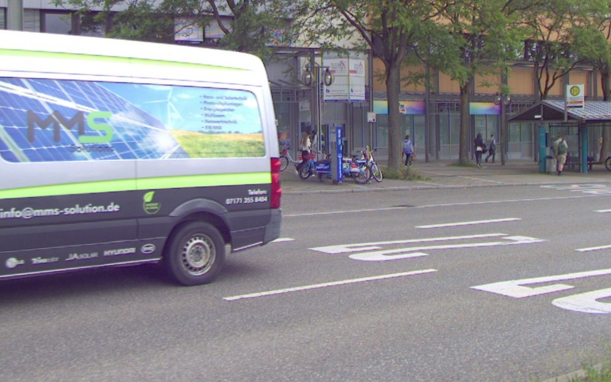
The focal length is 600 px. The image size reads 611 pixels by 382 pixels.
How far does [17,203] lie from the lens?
5310 millimetres

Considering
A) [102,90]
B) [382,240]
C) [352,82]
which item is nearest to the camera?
[102,90]

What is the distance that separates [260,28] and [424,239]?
10062mm

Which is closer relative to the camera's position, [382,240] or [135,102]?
[135,102]

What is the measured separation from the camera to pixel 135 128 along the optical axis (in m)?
6.06

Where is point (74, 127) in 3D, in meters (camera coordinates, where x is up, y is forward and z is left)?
(0.58, 5.64, 2.26)

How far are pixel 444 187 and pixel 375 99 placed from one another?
13.4 meters

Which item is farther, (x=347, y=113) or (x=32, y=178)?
(x=347, y=113)

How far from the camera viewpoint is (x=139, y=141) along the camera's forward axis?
6054 mm

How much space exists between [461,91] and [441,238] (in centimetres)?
2451

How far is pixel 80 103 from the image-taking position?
5.69 m

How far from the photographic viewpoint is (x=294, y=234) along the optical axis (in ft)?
24.3

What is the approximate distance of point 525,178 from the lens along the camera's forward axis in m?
24.1

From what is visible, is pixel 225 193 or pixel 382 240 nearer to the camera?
pixel 225 193

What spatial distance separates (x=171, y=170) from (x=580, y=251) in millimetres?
5962

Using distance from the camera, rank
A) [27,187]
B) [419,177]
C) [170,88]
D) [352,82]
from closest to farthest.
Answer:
[27,187] < [170,88] < [419,177] < [352,82]

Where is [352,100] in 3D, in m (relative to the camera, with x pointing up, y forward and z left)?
(4.92, 34.43, -2.60)

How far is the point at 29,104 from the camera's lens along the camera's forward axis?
5.35 m

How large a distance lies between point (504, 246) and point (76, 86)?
635 cm

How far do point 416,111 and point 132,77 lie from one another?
110 ft

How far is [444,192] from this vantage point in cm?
1860

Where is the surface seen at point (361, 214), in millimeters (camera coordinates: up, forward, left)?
(-459, 12910, -1131)

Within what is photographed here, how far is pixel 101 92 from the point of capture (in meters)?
5.83
